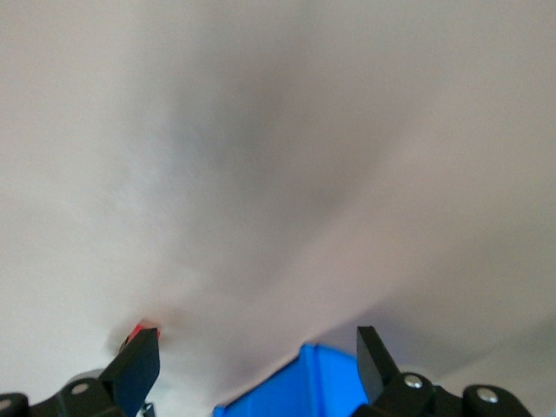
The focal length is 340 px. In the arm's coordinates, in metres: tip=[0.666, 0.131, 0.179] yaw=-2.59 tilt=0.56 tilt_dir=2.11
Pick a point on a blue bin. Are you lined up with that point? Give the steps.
Blue bin: at (319, 384)
Where the gripper would land: (267, 148)
Gap right in the image: about 0.066 m
Gap up in the image: about -0.345 m
Image right, in the arm's axes = (cos(yaw), sin(yaw)) = (cos(-2.59), sin(-2.59)) = (-0.852, -0.524)
Image up, in the arm's axes = (-sin(yaw), cos(yaw)) = (0.524, -0.852)
Move = gap right * image right + gap up * image up = 0.066 * (-0.852, -0.524) + (-0.345) * (0.524, -0.852) = (-0.237, 0.259) m
New position = tip + move = (0.666, 0.131) + (-0.237, 0.259) = (0.429, 0.390) m
Distance to move = sqrt((-0.237)^2 + 0.259^2) = 0.351 m
Lined up (within 0.02 m)? 0.351 >= 0.02, so no
